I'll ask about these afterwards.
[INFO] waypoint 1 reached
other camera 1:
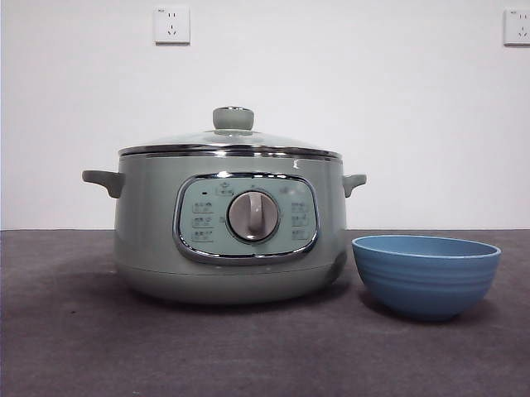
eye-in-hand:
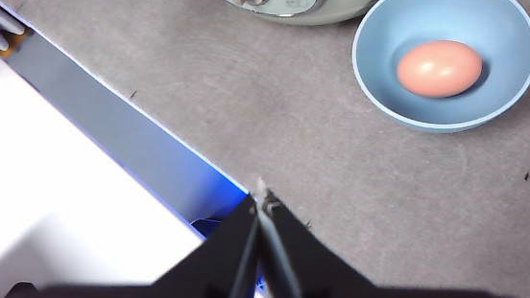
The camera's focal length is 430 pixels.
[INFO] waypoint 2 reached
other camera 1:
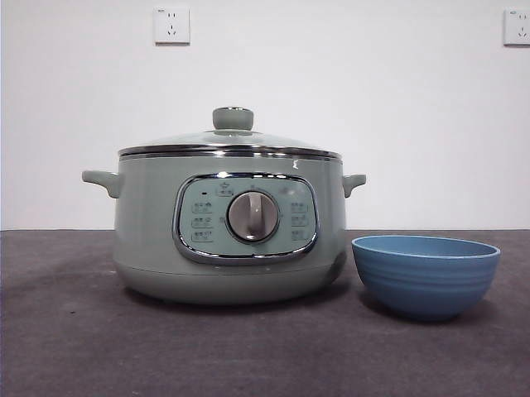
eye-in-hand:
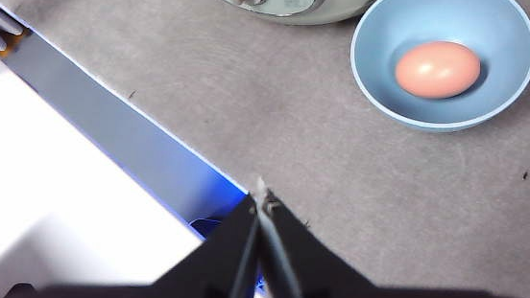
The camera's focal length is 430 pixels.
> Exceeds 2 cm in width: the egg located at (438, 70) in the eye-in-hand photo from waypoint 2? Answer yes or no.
Yes.
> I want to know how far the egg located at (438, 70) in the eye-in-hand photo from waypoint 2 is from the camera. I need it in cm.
32.1
